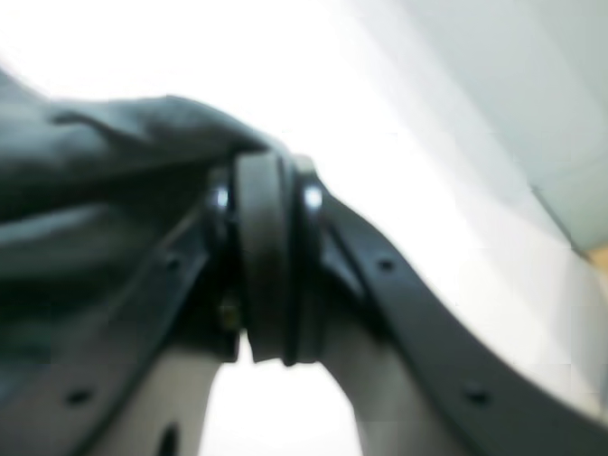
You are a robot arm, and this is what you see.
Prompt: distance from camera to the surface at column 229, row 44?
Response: 35.0 centimetres.

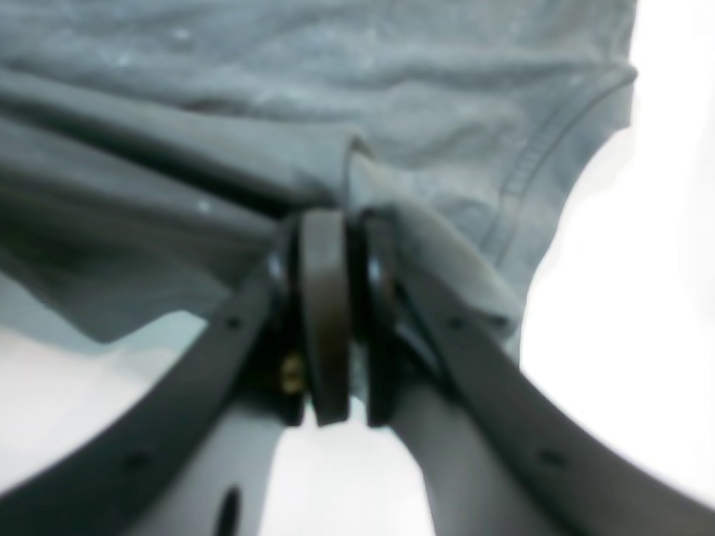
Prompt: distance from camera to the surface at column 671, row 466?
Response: 24.5 centimetres.

